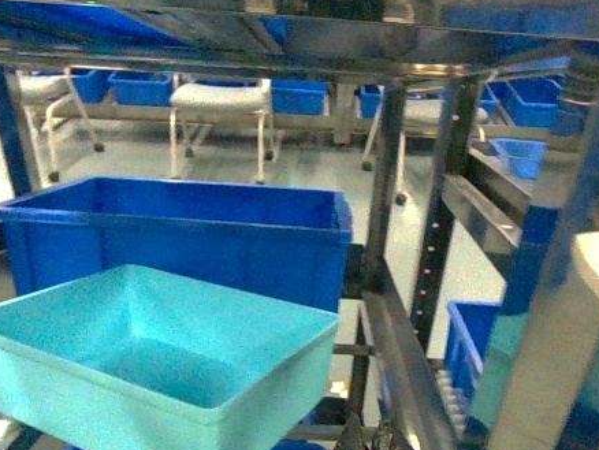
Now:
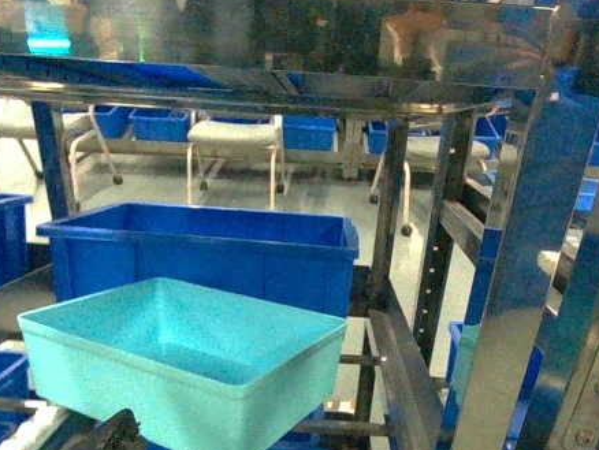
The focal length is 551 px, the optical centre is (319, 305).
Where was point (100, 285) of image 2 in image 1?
[63, 273]
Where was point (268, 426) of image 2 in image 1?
[249, 447]
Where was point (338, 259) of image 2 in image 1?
[330, 243]
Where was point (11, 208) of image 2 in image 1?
out of view
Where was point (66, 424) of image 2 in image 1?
[21, 440]
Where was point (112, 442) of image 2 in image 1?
on the gripper
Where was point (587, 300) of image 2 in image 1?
out of view
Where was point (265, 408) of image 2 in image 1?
[245, 426]
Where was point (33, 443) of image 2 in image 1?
out of view
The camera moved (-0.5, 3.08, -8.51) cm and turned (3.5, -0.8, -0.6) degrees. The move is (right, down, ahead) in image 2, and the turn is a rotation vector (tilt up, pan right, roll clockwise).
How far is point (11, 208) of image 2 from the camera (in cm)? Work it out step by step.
In image 1: out of view, so can't triangulate
Depth by eye ≈ 110.4 cm
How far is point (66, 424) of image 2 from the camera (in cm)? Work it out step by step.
In image 1: (21, 440)
Lens distortion: small
Without the rotation = (21, 440) rotated by (-3.5, 0.8, 0.6) degrees = (24, 472)
Shift in y = 472 - 424 = 48 px
Pixels from centre = 472 - 305 = 167 px
Depth = (focal length * move down - pixels from centre * move ahead) / shift = (551 * 3.08 - 167 * (-8.51)) / 48 = (1697.08 - (-1421.17)) / 48 = 3118.25 / 48 = 65.0 cm
